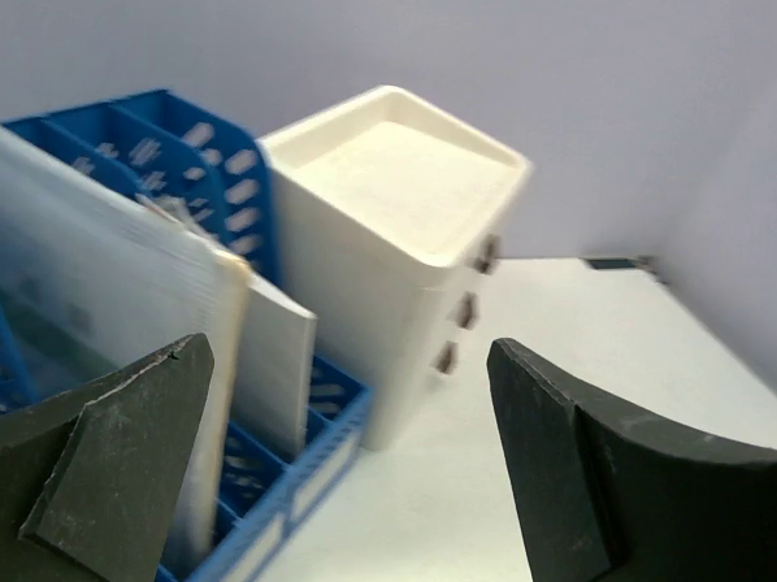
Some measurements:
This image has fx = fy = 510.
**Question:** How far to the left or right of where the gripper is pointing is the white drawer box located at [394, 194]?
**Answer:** Something like 3.0 centimetres right.

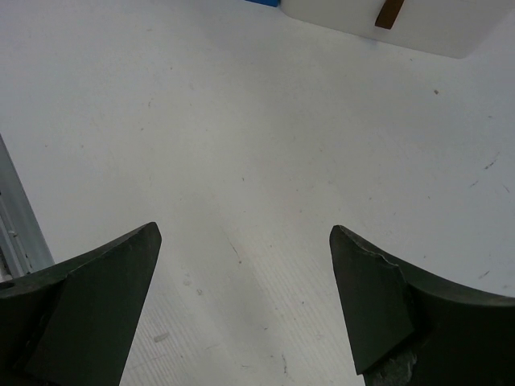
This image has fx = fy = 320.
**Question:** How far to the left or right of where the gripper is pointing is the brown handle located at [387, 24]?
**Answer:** Something like 16.5 centimetres right.

